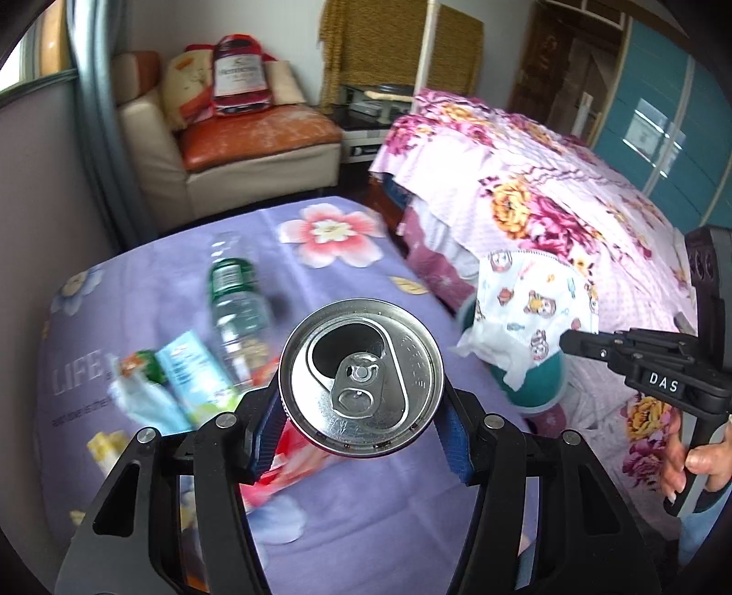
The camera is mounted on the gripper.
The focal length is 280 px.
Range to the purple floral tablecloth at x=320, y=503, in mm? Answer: Around 197 mm.
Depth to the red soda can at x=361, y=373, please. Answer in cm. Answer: It's roughly 8.6 cm from the lens.
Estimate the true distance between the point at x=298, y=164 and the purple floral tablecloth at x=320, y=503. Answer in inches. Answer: That's roughly 43.2 in.
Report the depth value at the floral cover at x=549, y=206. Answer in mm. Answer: I'd estimate 462 mm.
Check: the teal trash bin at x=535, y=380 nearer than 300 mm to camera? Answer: No.
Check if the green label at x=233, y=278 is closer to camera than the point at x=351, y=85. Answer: Yes.
